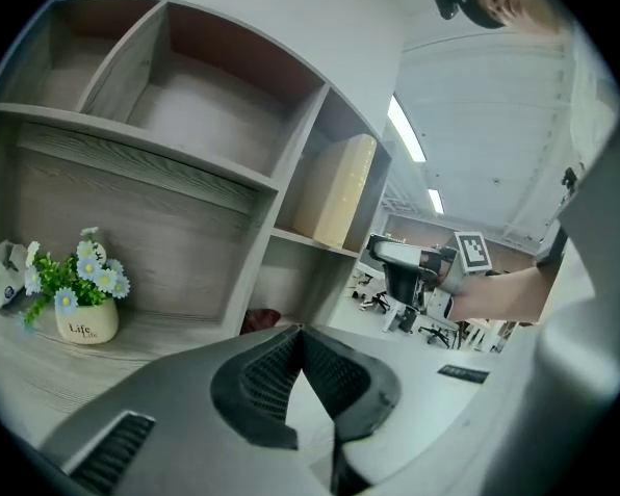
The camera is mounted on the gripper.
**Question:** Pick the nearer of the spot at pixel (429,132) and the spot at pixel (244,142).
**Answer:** the spot at pixel (244,142)

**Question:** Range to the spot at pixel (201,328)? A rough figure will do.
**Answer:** approx. 30 centimetres

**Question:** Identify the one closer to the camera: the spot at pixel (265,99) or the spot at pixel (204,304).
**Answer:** the spot at pixel (265,99)

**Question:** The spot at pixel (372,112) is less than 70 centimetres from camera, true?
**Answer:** yes

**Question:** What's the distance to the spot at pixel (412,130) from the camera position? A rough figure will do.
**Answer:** approx. 141 centimetres

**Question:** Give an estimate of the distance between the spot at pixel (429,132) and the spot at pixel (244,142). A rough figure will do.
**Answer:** approx. 279 centimetres

